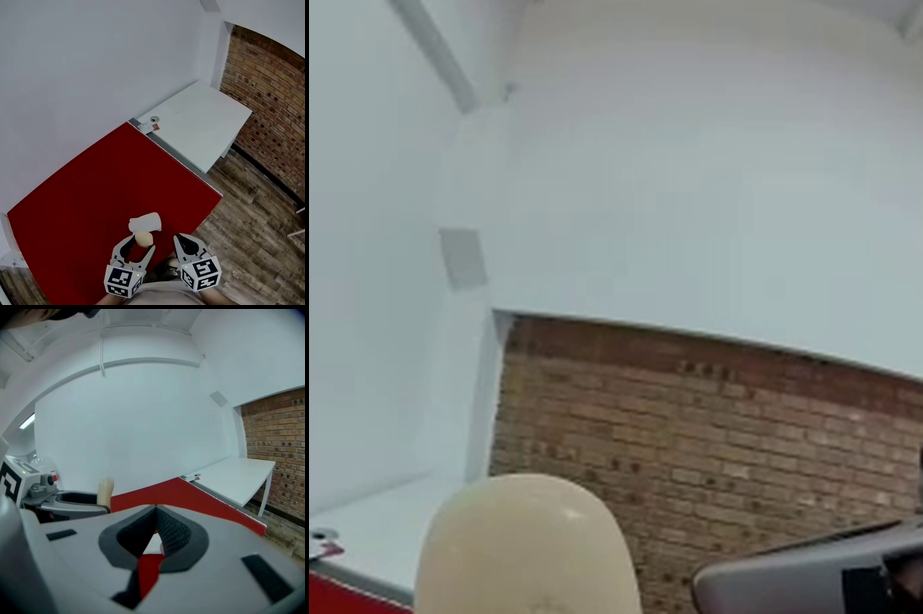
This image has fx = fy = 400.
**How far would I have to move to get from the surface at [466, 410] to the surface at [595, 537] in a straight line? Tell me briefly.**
It comes to 4.7 feet.

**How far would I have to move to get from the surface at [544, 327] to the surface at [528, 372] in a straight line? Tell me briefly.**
It comes to 0.7 feet.

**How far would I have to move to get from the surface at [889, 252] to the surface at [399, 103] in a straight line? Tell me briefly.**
It comes to 5.9 feet.

